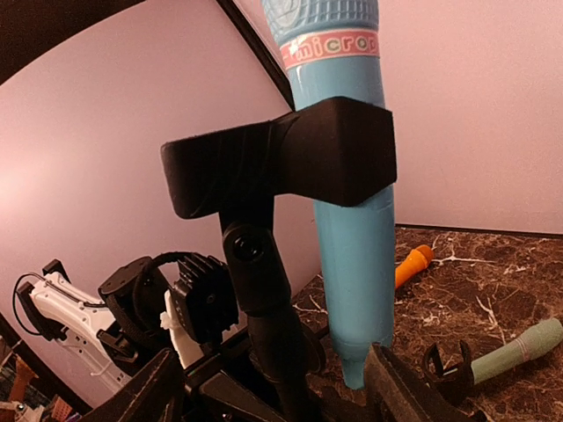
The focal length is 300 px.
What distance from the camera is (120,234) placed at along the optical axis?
0.658 metres

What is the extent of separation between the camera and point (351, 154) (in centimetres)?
9.1

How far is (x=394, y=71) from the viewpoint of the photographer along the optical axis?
53.1 cm

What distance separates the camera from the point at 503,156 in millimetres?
438

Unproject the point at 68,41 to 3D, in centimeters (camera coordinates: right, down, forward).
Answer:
(-53.4, -44.3, 57.2)

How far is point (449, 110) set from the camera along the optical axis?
0.486m

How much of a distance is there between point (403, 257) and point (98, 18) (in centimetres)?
105.8

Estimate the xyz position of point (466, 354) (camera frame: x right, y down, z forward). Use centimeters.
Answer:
(13.6, 10.0, 16.5)

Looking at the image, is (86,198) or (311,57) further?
(86,198)

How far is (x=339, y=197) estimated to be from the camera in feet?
0.316

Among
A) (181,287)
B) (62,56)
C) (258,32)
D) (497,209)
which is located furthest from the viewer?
(258,32)

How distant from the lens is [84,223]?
0.619m

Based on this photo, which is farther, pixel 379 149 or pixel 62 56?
pixel 62 56

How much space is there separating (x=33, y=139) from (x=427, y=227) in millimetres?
999

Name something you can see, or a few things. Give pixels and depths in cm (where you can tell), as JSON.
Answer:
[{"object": "black clip", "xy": [330, 149], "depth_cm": 9.2}, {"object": "pink lettered band", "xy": [330, 48]}, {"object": "mic", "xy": [352, 264], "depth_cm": 11.1}]

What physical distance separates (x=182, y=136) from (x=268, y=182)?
0.678m

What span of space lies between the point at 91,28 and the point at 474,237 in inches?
41.84

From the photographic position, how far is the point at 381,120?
0.092 m
